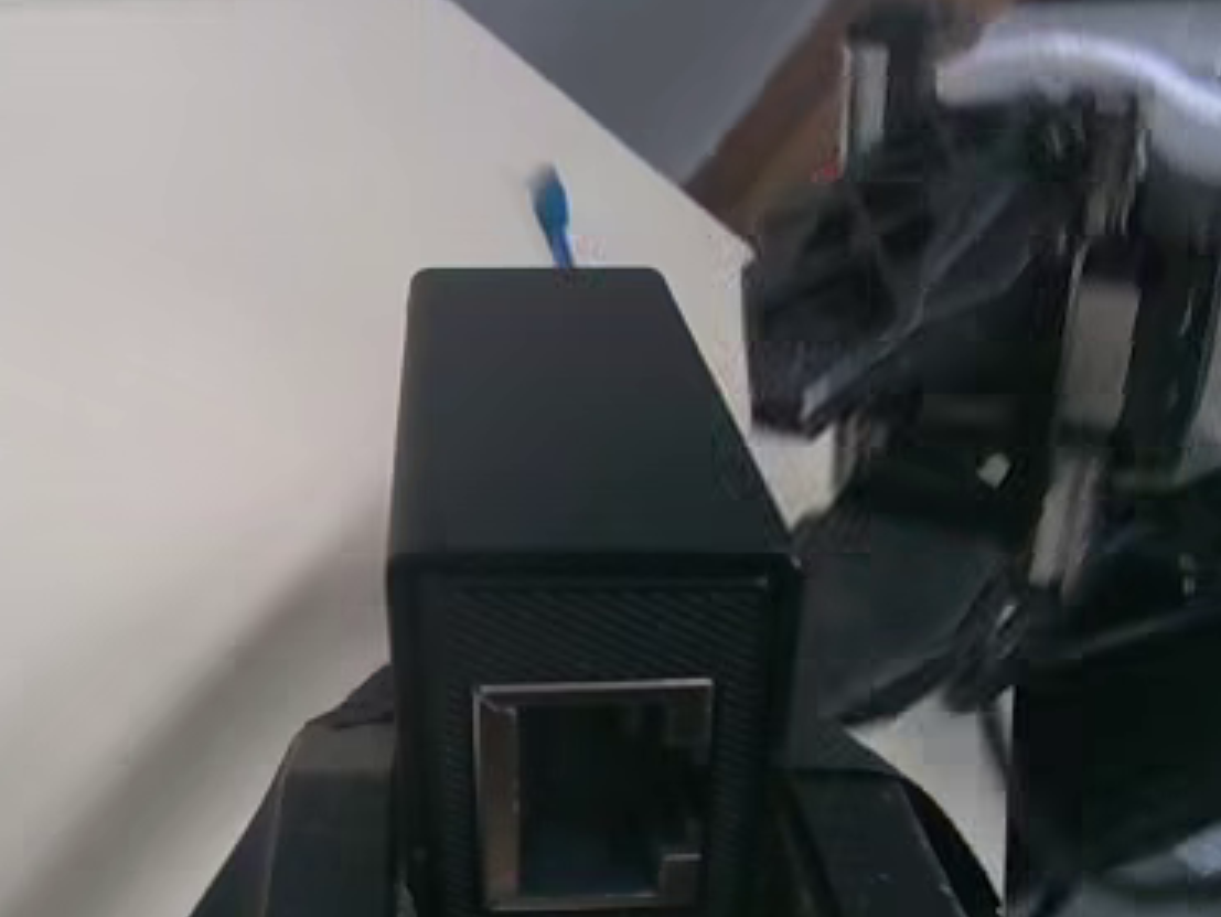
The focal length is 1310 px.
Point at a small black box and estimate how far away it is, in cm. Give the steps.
Pixel: (590, 564)
Edges: (398, 784), (762, 784)
Span in the image = 762 − 398 = 364 px
Actual span ≈ 2.0 cm
Distance from the camera = focal length × actual span / span in the image = 1310 × 2.0 / 364 = 7.2 cm
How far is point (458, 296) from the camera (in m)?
0.100
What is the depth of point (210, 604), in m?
0.257
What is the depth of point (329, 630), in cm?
27.1
